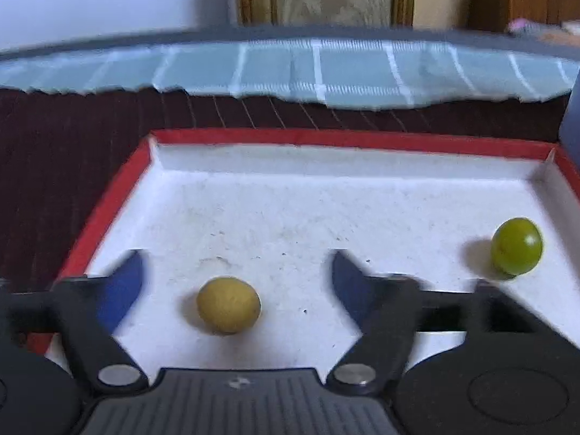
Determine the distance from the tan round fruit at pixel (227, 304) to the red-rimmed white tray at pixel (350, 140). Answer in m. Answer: Around 0.146 metres.
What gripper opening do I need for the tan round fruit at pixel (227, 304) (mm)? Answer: Around 31 millimetres.
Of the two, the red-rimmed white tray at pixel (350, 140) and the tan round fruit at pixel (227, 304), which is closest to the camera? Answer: The tan round fruit.
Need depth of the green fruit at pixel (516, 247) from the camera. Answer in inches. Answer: Around 7.2 inches.
